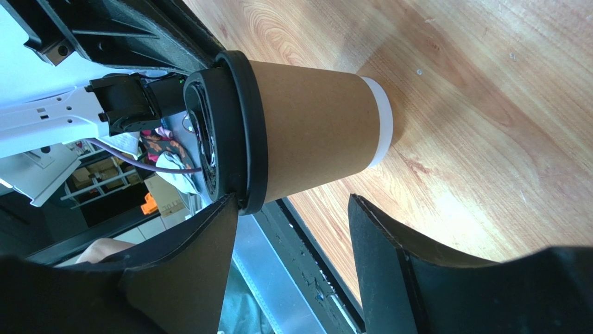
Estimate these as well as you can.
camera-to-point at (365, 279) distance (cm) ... 11
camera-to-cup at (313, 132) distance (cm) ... 15
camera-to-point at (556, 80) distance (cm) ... 12
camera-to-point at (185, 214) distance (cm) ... 402
